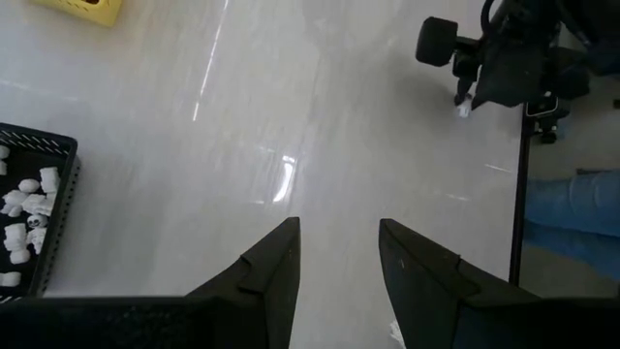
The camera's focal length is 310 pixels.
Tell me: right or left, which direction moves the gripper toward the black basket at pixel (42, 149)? Left.
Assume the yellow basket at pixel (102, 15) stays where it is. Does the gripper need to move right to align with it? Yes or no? No.
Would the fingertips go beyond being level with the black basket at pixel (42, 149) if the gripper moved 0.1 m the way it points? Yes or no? No.
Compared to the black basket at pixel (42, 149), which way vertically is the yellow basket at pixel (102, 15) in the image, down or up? Up.
